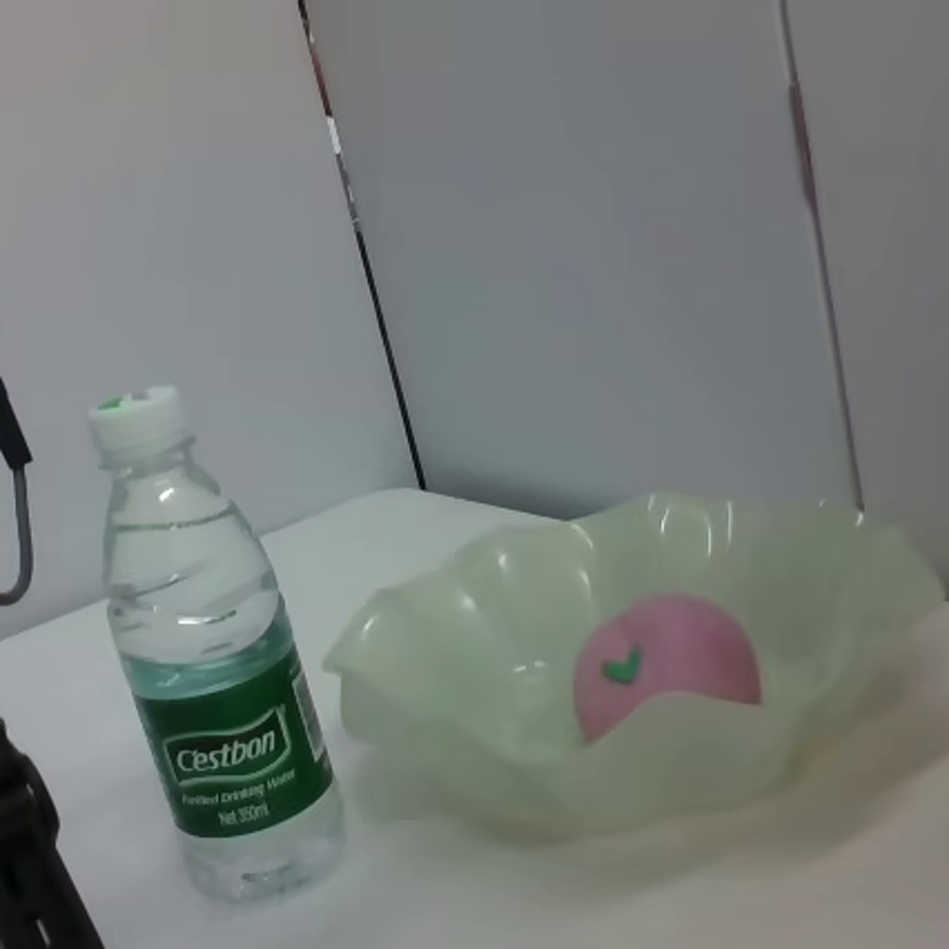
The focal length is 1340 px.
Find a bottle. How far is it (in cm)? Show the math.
Position in the image: (214, 693)
Edge pixels: (131, 394), (280, 892)
Size in the image = sqrt((280 - 131)**2 + (892 - 394)**2) = 520 px
Physical size ~ 17.8 cm
Depth = focal length * physical size / size in the image = 1340 * 17.8 / 520 = 45.9 cm
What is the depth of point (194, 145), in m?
0.85
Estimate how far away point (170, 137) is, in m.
0.84
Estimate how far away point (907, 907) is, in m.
0.38
